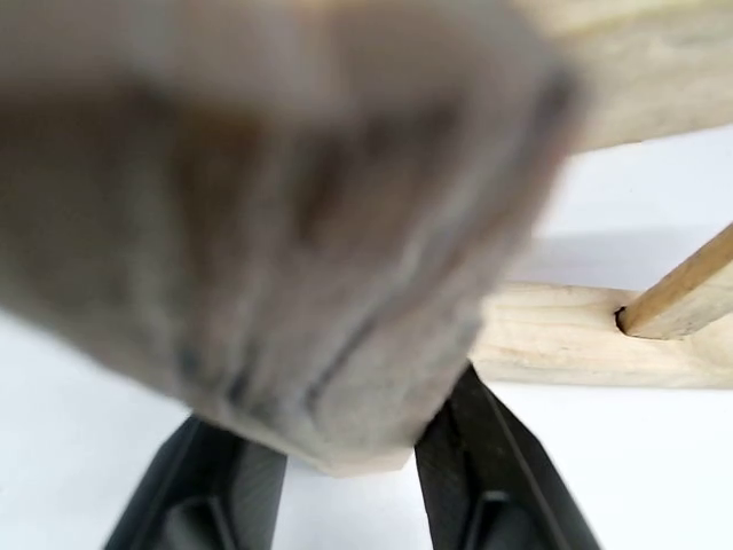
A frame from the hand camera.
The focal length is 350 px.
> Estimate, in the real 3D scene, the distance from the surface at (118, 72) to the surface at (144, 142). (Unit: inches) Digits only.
0.5
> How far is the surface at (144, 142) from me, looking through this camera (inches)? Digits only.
1.4
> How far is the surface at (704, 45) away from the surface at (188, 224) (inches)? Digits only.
3.4
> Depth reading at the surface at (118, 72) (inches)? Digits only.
1.6
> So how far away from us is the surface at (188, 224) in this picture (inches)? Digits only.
1.5
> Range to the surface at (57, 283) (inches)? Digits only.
1.8
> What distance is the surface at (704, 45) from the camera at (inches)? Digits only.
2.2
